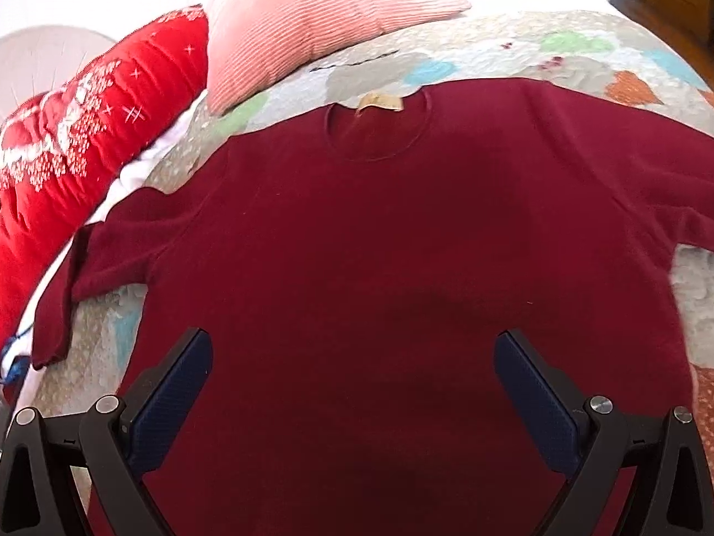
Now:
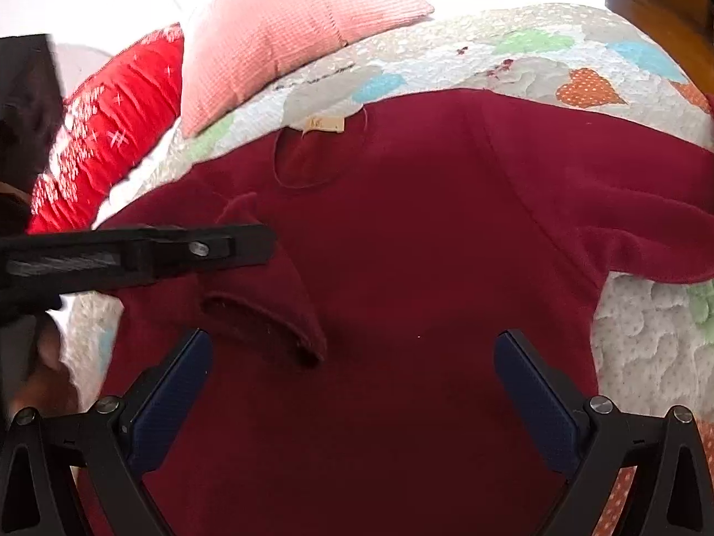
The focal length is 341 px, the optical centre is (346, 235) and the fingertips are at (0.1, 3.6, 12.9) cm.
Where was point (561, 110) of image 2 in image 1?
[614, 104]
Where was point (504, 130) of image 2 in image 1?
[569, 117]
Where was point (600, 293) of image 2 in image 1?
[672, 262]
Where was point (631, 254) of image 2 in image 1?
[695, 229]
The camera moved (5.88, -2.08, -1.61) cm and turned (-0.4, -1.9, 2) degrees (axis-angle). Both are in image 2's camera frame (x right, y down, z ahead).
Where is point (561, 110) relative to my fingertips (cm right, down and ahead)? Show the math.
Match in image 1: (614, 104)
Lens distortion: too large to triangulate
Estimated depth ≈ 20.4 cm
Right of the camera ≈ 15.9 cm
Down from the camera ≈ -9.3 cm
Offset = (right, down, depth) - fingertips = (15.9, -9.3, 20.4) - (0.1, 3.6, 12.9) = (15.8, -12.9, 7.5) cm
Is that point where the fingertips would close? no
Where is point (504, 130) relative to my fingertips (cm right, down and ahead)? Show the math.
Match in image 1: (569, 117)
Lens distortion: too large to triangulate
Estimated depth ≈ 21.2 cm
Right of the camera ≈ 11.0 cm
Down from the camera ≈ -7.3 cm
Offset = (right, down, depth) - fingertips = (11.0, -7.3, 21.2) - (0.1, 3.6, 12.9) = (10.9, -10.9, 8.3) cm
Is that point where the fingertips would close? no
